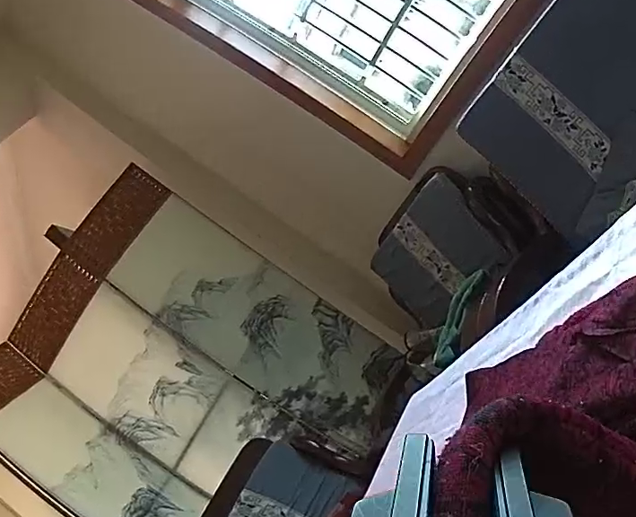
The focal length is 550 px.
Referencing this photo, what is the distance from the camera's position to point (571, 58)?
1.215 metres

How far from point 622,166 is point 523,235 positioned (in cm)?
47.3

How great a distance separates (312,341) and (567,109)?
149.1 centimetres

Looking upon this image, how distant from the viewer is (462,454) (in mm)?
101

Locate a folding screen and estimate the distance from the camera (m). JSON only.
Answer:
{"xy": [10, 463], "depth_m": 1.724}

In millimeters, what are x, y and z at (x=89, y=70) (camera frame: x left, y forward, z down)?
(1208, 2538, -948)

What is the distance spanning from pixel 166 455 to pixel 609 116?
6.711 feet

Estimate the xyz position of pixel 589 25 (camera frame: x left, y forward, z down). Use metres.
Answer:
(-0.615, 1.130, -0.582)

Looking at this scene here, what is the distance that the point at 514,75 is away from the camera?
53.80 inches

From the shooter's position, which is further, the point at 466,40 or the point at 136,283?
the point at 136,283

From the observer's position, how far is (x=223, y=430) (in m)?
2.238

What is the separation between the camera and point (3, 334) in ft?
7.960

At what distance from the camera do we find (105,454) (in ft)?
6.741

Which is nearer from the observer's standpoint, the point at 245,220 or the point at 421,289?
the point at 421,289

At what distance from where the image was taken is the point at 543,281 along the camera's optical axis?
1.401 metres

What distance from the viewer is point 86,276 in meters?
2.342

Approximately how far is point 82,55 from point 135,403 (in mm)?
1687
